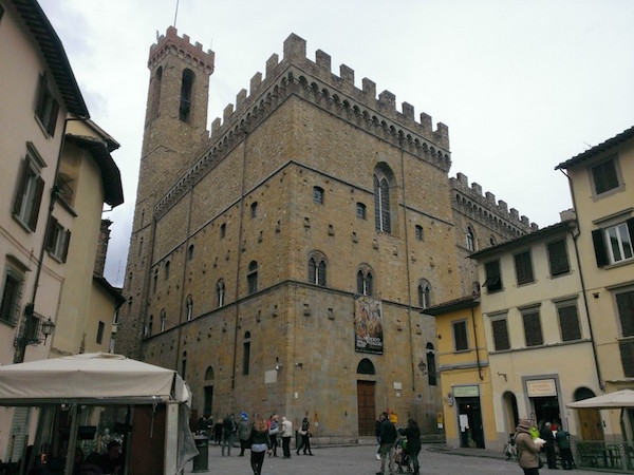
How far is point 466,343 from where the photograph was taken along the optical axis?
22.1 meters

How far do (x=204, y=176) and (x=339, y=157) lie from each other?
11.9 m

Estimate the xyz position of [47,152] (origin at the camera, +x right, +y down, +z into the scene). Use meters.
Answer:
(-7.16, -2.26, 13.45)

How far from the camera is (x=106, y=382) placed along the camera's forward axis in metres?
6.92

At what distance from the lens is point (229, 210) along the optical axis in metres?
30.8

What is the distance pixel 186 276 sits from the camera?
3478cm

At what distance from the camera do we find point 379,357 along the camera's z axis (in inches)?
1001

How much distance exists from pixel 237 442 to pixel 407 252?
45.1 ft

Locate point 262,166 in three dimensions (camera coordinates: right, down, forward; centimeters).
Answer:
(-304, -398, 2833)

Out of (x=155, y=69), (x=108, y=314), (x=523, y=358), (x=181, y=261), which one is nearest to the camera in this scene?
(x=523, y=358)

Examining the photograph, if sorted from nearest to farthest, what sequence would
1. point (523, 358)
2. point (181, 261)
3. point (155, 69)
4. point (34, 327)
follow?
point (34, 327)
point (523, 358)
point (181, 261)
point (155, 69)

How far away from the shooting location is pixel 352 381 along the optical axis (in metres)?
23.8

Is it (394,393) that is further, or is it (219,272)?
(219,272)

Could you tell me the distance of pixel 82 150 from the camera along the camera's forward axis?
16.9 meters

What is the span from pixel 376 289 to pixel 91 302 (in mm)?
13834

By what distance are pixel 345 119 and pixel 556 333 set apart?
16.4 m

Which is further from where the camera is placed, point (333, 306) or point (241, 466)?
point (333, 306)

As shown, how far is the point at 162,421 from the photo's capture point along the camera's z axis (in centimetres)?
1233

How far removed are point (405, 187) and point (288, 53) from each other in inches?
411

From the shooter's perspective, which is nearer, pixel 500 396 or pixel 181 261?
pixel 500 396

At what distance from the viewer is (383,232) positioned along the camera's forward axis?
28.8 m

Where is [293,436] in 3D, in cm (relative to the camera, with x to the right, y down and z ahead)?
(-100, 840, 2138)

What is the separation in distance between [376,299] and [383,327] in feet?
4.91
